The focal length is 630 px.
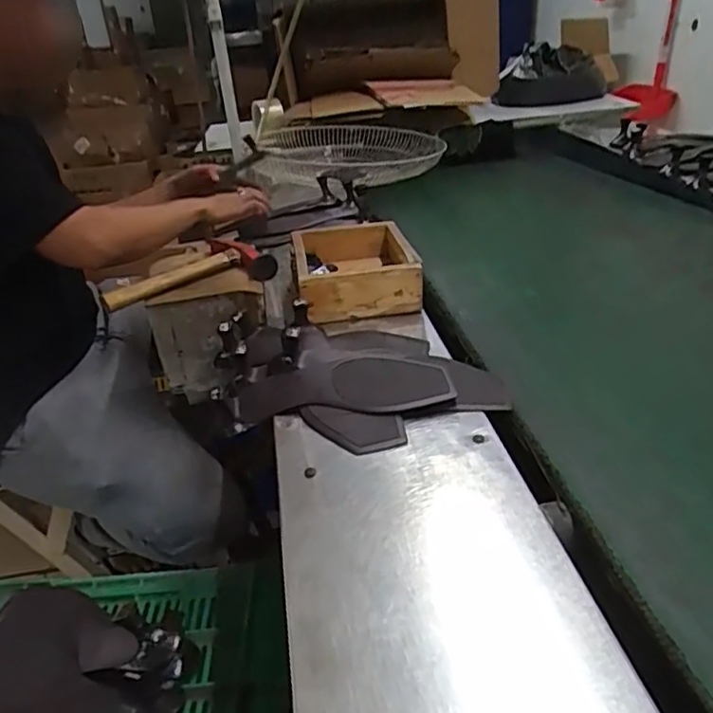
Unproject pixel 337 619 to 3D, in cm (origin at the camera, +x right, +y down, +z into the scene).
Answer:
(-1.3, 17.0, 40.4)

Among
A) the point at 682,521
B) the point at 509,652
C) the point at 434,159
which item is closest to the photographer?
the point at 509,652

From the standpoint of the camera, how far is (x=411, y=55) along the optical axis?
1.75m

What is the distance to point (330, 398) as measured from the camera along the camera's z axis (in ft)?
1.99

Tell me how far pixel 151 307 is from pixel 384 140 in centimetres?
98.0

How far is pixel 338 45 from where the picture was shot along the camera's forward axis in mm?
1770

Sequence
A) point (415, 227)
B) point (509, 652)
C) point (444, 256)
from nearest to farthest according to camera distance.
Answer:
point (509, 652) → point (444, 256) → point (415, 227)

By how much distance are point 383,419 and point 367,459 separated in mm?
52

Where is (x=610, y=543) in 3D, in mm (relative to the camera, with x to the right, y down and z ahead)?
(188, 139, 464)

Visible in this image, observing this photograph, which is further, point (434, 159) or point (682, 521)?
point (434, 159)

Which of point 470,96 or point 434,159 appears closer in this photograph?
point 434,159

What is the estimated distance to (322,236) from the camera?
2.891ft

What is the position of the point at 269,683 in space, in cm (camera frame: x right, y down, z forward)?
(-8.5, 31.8, 61.0)

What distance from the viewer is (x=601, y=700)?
0.35 meters

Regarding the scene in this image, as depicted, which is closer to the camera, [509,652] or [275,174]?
[509,652]

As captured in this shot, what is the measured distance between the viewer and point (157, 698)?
23.28 inches

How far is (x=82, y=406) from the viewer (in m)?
0.88

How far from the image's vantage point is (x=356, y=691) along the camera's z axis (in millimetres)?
361

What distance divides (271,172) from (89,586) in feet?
2.96

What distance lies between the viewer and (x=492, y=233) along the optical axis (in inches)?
43.98

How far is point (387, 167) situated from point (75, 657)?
100.9 centimetres

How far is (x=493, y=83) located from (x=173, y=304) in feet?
5.21

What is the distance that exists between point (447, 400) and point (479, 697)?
28.4 cm
